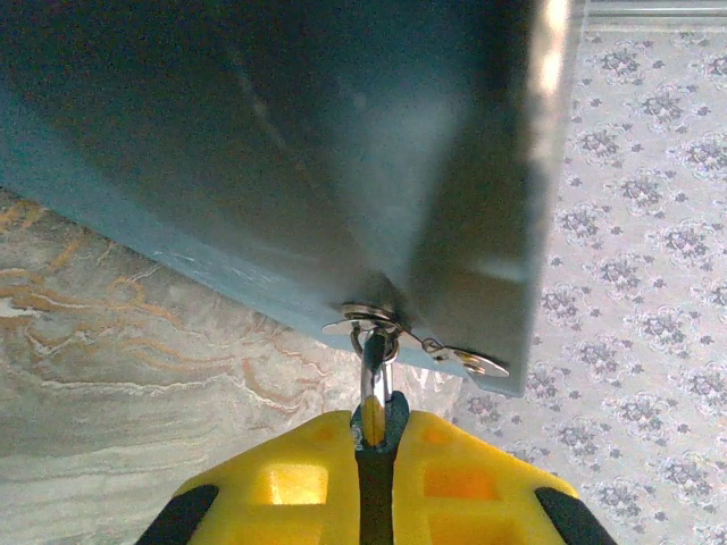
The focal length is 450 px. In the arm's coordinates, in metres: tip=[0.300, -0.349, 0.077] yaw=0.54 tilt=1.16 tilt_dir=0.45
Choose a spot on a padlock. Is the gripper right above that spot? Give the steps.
Padlock: at (377, 386)
Where the gripper would land: (161, 362)
Offset right in the picture ≈ 0.000 m
Offset up in the picture ≈ 0.016 m, after correcting for the viewing angle (in raw pixels, the point is below the landing spot)
Picture right, in the arm's axes = (cos(yaw), sin(yaw)) = (cos(0.54), sin(0.54)) = (0.858, 0.514)
Picture up, in the arm's axes = (-sin(yaw), cos(yaw)) = (-0.514, 0.858)
Move = offset right · picture right + offset up · picture up = 0.000 · (0.858, 0.514) + 0.016 · (-0.514, 0.858) = (-0.008, 0.014) m
Target = tip + move = (0.300, -0.349) + (-0.008, 0.014) = (0.292, -0.335) m
Length of the move = √((-0.008)² + 0.014²) = 0.016 m
Lined up (within 0.02 m)? 0.016 < 0.02, so yes
